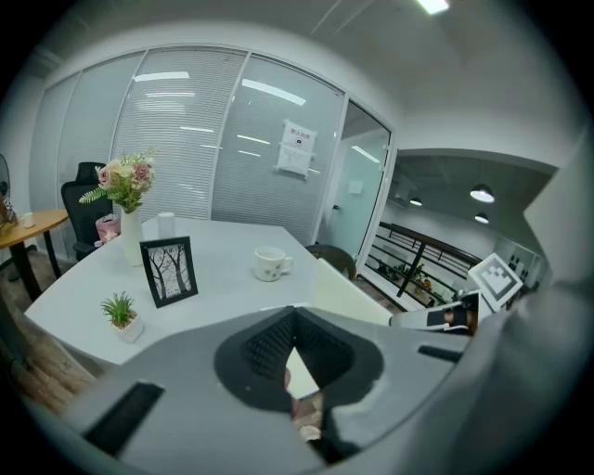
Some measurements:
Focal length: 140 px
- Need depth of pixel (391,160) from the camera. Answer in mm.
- 1598 millimeters.
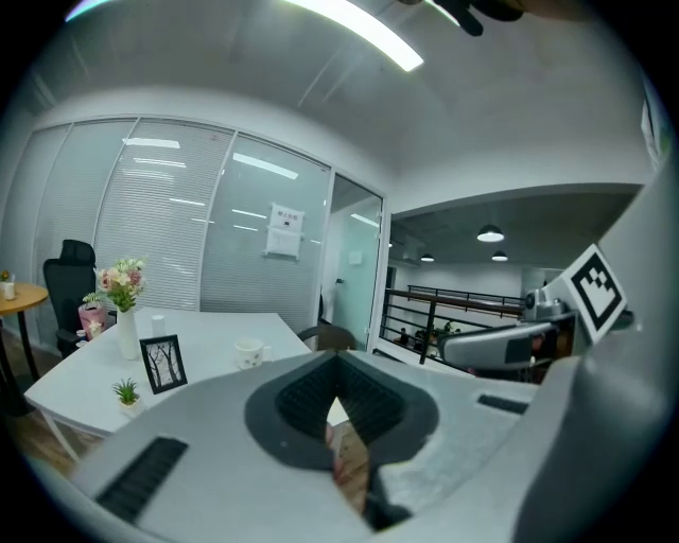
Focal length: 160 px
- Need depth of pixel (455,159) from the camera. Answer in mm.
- 1463 millimeters.
